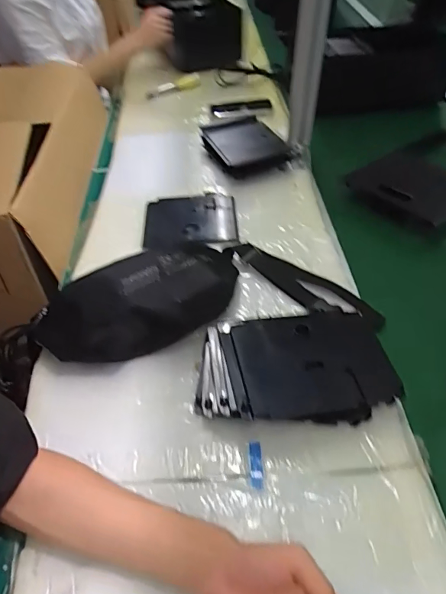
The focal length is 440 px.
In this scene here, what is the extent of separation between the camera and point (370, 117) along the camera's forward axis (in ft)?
3.872

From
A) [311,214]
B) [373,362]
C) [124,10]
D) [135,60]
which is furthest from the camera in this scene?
[124,10]

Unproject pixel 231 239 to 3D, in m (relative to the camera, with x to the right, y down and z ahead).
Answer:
(0.013, -0.093, 0.713)

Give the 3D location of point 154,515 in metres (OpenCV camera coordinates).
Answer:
(-0.060, 0.193, 0.390)

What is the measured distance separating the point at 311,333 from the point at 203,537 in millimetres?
246

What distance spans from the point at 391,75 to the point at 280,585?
107.1cm

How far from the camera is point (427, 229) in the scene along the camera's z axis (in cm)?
78.2

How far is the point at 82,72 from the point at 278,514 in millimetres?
1044

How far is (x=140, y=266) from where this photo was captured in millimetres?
572

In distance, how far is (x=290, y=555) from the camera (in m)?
0.345

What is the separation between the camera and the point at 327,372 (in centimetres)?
49.1

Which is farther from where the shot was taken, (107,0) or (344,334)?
(107,0)

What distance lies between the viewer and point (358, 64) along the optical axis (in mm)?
1024

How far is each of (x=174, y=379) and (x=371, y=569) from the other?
27.9 centimetres

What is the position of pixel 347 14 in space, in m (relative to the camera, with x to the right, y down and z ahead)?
(0.520, -1.175, 1.841)

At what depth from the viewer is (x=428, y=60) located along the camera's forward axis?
3.178 ft

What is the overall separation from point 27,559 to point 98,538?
0.278 ft

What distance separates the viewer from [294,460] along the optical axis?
45.9cm

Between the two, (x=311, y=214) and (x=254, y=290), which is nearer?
(x=254, y=290)

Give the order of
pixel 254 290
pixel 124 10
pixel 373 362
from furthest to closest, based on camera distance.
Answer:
pixel 124 10
pixel 254 290
pixel 373 362

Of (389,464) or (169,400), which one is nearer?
(389,464)

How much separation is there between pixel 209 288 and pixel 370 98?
0.840 m

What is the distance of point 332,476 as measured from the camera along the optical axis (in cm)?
44.7
